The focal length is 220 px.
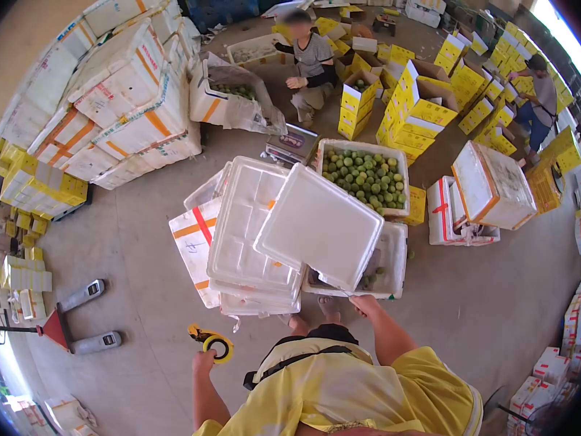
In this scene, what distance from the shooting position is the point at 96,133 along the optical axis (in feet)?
2.779

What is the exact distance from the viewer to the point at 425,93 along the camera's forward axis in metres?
0.855

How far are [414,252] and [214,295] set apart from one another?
1.296m

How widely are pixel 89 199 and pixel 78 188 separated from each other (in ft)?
0.541

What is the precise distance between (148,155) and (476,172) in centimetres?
204.4

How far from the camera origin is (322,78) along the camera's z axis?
1575mm

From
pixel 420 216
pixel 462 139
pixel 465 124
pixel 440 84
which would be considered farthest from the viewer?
pixel 462 139

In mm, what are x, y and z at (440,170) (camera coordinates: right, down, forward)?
(1450, -452, 1755)

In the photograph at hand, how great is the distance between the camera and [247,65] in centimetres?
153.2

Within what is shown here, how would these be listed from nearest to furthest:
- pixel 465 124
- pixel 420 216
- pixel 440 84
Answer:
1. pixel 440 84
2. pixel 420 216
3. pixel 465 124

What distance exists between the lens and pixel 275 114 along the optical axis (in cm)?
148.5

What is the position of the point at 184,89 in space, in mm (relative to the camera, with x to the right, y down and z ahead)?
(-743, -920, 1260)

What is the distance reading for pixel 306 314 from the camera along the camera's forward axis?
1.297 m

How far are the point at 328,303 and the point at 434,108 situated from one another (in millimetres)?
1265

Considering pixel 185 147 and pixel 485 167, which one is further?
pixel 185 147

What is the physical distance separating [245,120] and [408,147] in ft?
3.633

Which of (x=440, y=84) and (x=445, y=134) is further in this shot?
(x=445, y=134)

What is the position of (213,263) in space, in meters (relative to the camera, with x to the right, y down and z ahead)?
(-0.344, 0.207, 0.946)

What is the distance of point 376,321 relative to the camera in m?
0.584

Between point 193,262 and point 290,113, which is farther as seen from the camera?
point 290,113

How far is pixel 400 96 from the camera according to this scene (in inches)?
41.18

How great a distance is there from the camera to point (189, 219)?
114.6 cm

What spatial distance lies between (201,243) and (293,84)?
1.118 meters
